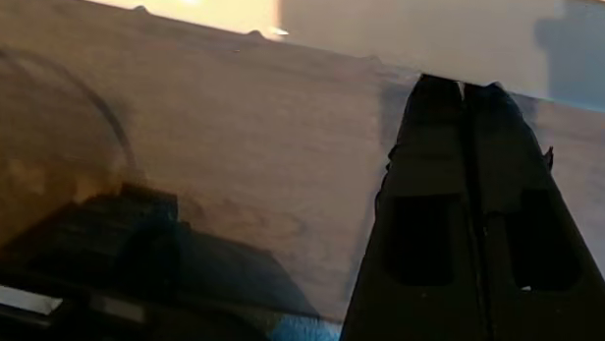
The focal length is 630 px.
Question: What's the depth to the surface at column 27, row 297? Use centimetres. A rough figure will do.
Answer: ~44 centimetres

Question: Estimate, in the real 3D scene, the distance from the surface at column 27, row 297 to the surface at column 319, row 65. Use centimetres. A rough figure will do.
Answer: ~27 centimetres

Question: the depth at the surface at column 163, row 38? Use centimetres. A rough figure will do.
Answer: ~57 centimetres

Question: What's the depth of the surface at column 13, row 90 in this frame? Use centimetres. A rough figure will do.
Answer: ~63 centimetres

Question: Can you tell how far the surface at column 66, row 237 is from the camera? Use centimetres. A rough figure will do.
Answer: ~53 centimetres

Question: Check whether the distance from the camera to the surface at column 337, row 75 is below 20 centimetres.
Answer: No

